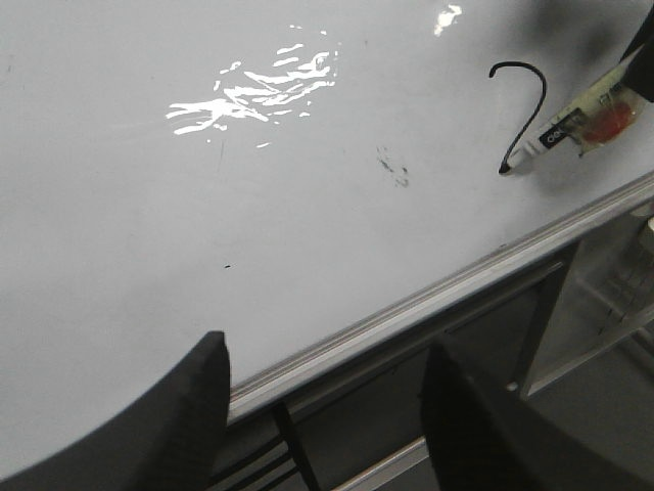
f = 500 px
Relative to the camera, the point at 300,64 is deeper than the point at 57,33 by 1.6 inches.
Relative to the camera, the point at 240,386 is deeper than the point at 79,456 by 8.9 inches.
In camera coordinates, the point at 111,320 has a depth of 10.3 inches.
From where the picture was taken, the point at 603,166 is about 13.9 inches away.
The point at 349,209 appears at a camera distance of 11.7 inches.
